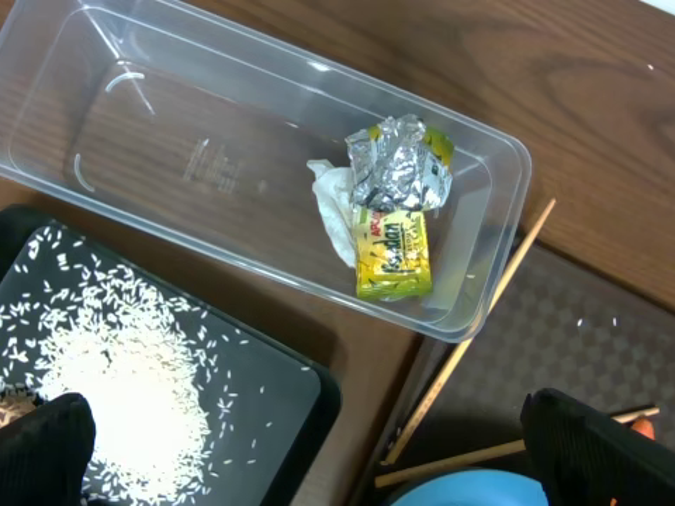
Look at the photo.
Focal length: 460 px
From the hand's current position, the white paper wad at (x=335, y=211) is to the right.
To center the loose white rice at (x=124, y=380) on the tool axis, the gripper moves 136 millimeters left and 159 millimeters down.
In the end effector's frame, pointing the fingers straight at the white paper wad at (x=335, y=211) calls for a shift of 19 millimeters right and 49 millimeters down.
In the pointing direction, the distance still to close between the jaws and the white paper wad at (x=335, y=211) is 250 millimeters.
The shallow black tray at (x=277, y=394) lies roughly 262 millimeters from the fingertips.
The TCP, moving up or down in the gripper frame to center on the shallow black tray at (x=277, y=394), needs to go 176 millimeters down.
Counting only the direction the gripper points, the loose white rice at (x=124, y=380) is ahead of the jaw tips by 189 millimeters.
